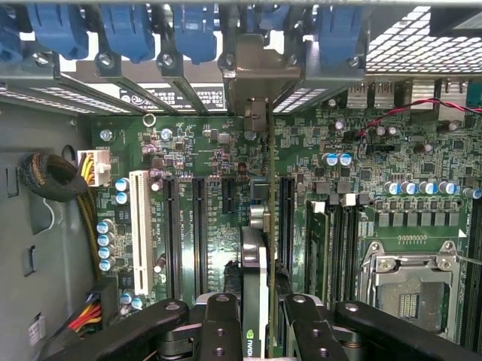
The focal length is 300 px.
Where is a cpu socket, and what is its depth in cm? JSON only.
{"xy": [406, 289], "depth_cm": 22.1}
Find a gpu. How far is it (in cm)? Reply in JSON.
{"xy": [255, 249], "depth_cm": 14.1}
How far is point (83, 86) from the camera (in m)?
0.12
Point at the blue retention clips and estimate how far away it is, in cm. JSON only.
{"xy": [129, 29], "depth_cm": 8.2}
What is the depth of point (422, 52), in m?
0.13
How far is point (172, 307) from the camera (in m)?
0.10
